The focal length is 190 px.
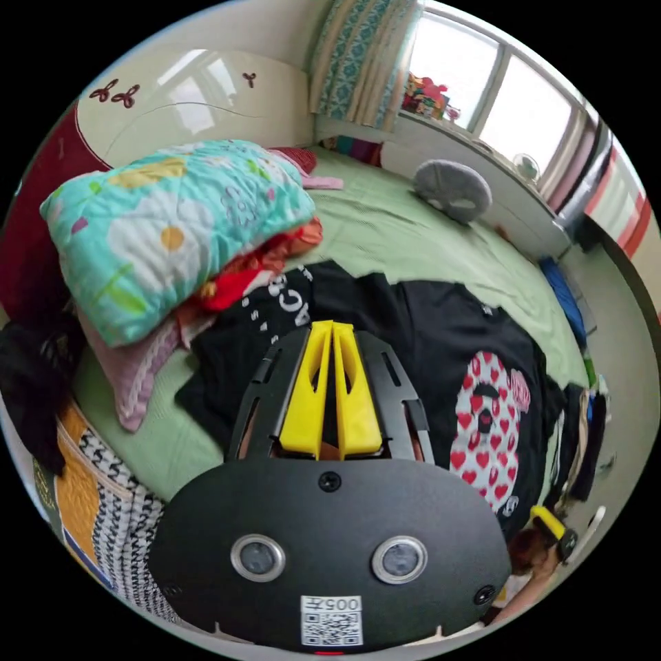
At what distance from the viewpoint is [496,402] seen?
315 mm

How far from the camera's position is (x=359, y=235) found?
0.503 meters

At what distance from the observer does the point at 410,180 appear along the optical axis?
3.232ft

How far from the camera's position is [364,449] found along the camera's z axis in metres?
0.062

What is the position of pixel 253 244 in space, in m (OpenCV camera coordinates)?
(-0.132, -0.151, 0.287)

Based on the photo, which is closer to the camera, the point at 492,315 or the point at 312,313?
the point at 312,313

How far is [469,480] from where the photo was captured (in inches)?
9.33

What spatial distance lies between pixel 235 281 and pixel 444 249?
0.650m

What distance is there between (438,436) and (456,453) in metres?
0.060

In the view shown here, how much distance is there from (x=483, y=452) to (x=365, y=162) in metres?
1.567

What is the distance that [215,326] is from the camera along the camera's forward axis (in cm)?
26.2

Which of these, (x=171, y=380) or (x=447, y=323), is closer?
(x=171, y=380)

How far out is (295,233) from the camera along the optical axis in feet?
1.292

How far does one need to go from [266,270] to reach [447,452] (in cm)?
46.1

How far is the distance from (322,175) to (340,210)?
369mm

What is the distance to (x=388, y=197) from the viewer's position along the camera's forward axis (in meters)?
0.719

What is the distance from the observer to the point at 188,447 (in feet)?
0.650

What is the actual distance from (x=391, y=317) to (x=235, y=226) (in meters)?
0.283

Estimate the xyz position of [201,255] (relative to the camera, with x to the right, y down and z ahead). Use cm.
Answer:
(-16.2, -9.7, 19.4)

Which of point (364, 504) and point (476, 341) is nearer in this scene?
point (364, 504)

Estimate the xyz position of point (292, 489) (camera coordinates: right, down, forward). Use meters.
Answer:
(-0.012, 0.044, 0.044)

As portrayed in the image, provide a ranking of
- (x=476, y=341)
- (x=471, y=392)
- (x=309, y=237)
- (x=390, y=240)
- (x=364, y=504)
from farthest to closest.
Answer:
(x=390, y=240), (x=309, y=237), (x=476, y=341), (x=471, y=392), (x=364, y=504)

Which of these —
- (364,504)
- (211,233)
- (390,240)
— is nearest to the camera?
(364,504)
